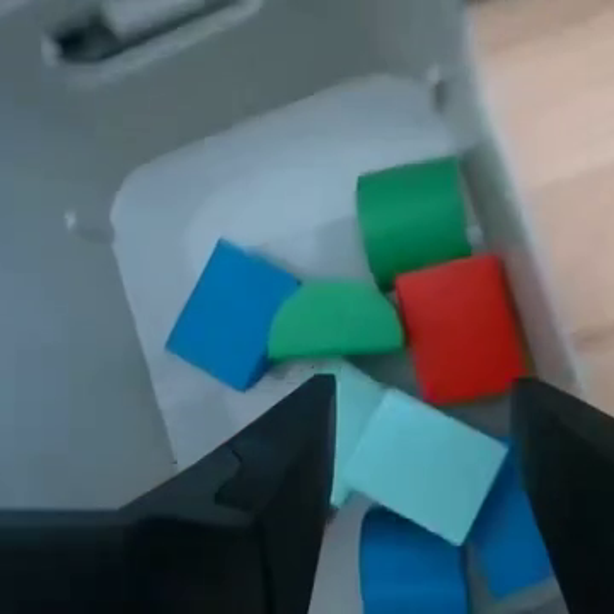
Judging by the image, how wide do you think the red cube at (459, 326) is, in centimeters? 3.0 centimeters
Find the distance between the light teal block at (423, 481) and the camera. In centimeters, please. 14.3 centimeters
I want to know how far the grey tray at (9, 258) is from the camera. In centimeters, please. 15.3 centimeters
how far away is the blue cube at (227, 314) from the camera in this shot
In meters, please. 0.166 meters
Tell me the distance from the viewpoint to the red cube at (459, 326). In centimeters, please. 15.0 centimeters
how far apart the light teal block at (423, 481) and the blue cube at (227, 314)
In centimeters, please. 7.5 centimeters
